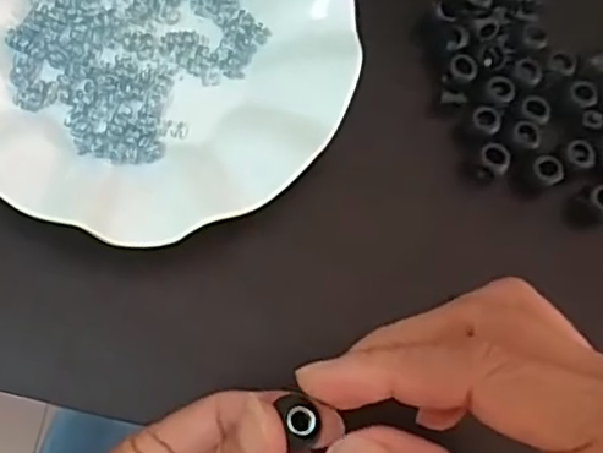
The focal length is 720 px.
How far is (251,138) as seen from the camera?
0.307 m

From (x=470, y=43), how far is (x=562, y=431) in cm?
19.5

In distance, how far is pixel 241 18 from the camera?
32.8 centimetres

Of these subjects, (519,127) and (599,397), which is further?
(519,127)

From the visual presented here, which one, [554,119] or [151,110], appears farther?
[554,119]

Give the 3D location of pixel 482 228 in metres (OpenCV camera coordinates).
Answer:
(0.075, 0.000, 0.343)

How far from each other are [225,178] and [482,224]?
4.68 inches

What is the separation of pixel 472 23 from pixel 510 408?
0.664ft

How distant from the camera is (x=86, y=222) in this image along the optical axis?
0.274 metres

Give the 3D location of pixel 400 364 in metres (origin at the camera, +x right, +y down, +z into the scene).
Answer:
(0.024, 0.036, 0.201)

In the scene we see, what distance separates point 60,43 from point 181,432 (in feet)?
0.575

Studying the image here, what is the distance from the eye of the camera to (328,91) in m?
0.314

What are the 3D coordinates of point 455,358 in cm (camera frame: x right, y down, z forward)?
(3.7, 3.3, 19.8)

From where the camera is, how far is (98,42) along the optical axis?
0.310 meters

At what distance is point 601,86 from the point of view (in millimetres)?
347

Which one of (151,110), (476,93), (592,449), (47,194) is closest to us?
(592,449)

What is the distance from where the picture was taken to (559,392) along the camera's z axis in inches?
7.64

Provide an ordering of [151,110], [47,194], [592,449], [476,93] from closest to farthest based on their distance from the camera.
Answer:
[592,449]
[47,194]
[151,110]
[476,93]

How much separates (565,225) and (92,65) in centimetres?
21.9

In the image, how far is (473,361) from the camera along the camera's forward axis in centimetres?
19.7

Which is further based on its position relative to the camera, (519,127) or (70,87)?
(519,127)

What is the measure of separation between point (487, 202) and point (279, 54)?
0.112 metres

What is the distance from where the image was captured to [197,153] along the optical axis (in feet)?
0.993
